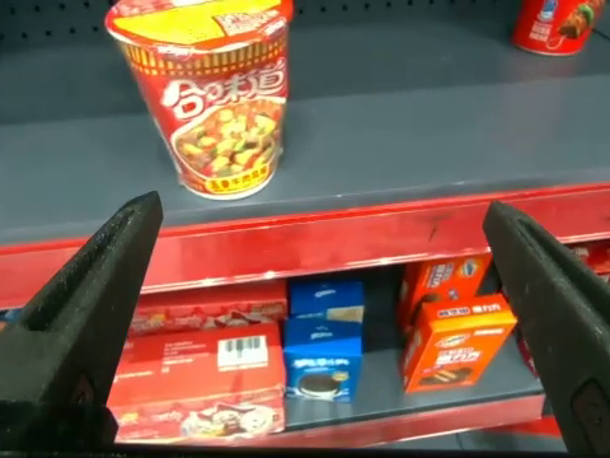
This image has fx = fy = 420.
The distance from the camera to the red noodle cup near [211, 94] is 0.220 meters.
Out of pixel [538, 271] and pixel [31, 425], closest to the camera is pixel [31, 425].
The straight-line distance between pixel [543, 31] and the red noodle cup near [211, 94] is 0.346 meters.
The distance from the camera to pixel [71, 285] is 0.083 meters.
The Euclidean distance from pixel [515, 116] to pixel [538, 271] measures 0.287 meters.
